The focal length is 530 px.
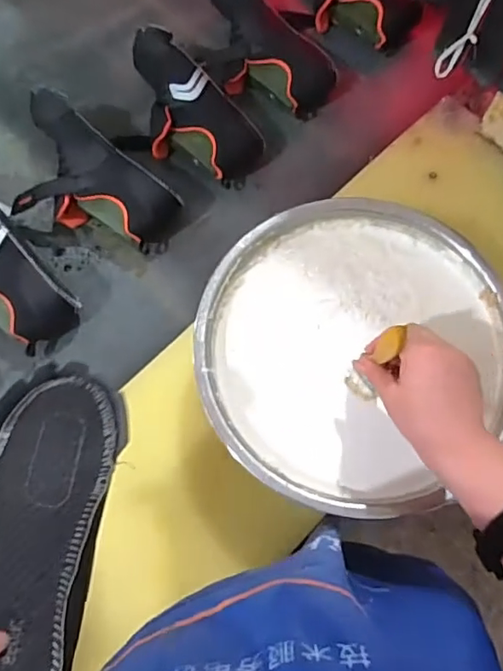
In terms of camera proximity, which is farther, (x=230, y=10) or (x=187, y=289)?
(x=230, y=10)

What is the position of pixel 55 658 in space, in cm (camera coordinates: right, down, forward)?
(-12.3, 20.2, 33.7)

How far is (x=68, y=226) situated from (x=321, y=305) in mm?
388

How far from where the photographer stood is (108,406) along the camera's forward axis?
1.445 ft

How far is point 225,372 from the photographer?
0.570 metres

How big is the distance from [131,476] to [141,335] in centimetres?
19.3

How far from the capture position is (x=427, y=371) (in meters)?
0.433

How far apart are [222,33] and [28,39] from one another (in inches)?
12.58

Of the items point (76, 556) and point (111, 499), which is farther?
point (111, 499)

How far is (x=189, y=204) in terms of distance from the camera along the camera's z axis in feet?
2.516

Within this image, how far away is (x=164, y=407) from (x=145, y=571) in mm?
175

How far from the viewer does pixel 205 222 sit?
2.482 ft

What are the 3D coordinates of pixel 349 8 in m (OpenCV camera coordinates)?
(0.159, -0.530, 0.856)

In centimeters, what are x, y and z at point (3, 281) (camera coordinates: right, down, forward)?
(-30.8, -6.7, 66.4)

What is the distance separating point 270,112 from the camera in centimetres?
81.3

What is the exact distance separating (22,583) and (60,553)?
0.092 ft

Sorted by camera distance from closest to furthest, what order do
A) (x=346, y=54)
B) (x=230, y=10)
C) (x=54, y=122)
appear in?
(x=54, y=122), (x=230, y=10), (x=346, y=54)

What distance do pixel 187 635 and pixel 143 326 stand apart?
450mm

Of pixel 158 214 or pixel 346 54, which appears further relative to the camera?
pixel 346 54

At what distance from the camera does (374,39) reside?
0.856 metres

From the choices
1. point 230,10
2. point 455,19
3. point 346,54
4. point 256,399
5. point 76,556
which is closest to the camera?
point 76,556

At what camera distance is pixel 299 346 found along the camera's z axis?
0.582 meters

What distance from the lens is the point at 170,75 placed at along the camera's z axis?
75.7 centimetres
